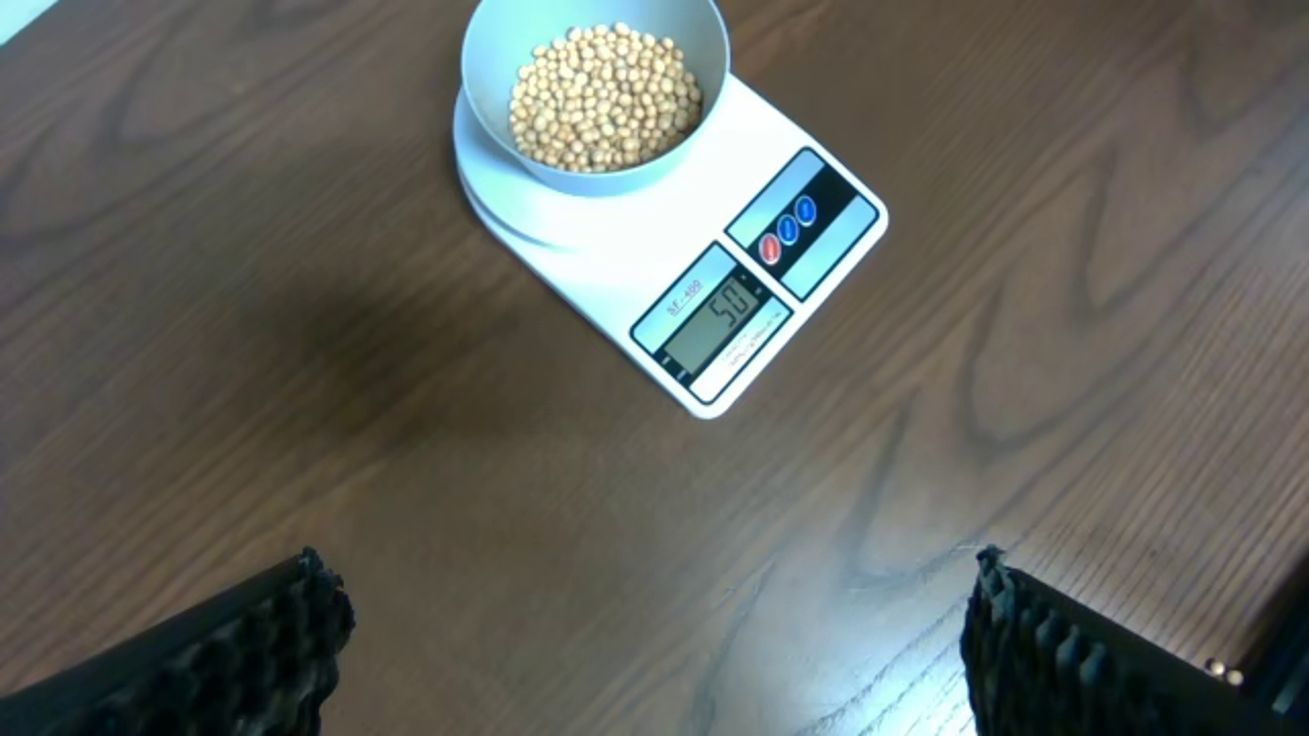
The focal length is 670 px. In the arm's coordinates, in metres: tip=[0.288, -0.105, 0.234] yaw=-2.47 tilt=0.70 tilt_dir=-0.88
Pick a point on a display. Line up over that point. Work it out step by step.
Display: pixel (729, 307)
Where the gripper would land: (663, 556)
Error right in the image ≈ 0.033 m
Error up in the image ≈ 0.123 m
Image right, in the arm's axes = (cos(yaw), sin(yaw)) = (cos(-2.47), sin(-2.47)) = (-0.783, -0.622)
Image up, in the arm's axes = (-sin(yaw), cos(yaw)) = (0.622, -0.783)
Move = error right × image right + error up × image up = 0.033 × (-0.783, -0.622) + 0.123 × (0.622, -0.783) = (0.051, -0.117) m
Target = tip + move = (0.288, -0.105) + (0.051, -0.117) = (0.339, -0.222) m
Distance to move = √(0.051² + (-0.117)²) = 0.128 m
Lined up before the move (within 0.02 m)? 0.128 ≥ 0.02, so no
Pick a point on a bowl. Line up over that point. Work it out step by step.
Bowl: pixel (502, 33)
Where the gripper would land: (663, 556)
Error right in the image ≈ -0.079 m
Error up in the image ≈ 0.242 m
Image right, in the arm's axes = (cos(yaw), sin(yaw)) = (cos(-2.47), sin(-2.47)) = (-0.783, -0.622)
Image up, in the arm's axes = (-sin(yaw), cos(yaw)) = (0.622, -0.783)
Move = error right × image right + error up × image up = -0.079 × (-0.783, -0.622) + 0.242 × (0.622, -0.783) = (0.212, -0.140) m
Target = tip + move = (0.288, -0.105) + (0.212, -0.140) = (0.500, -0.245) m
Distance to move = √(0.212² + (-0.140)²) = 0.254 m
Lined up before the move (within 0.02 m)? 0.254 ≥ 0.02, so no
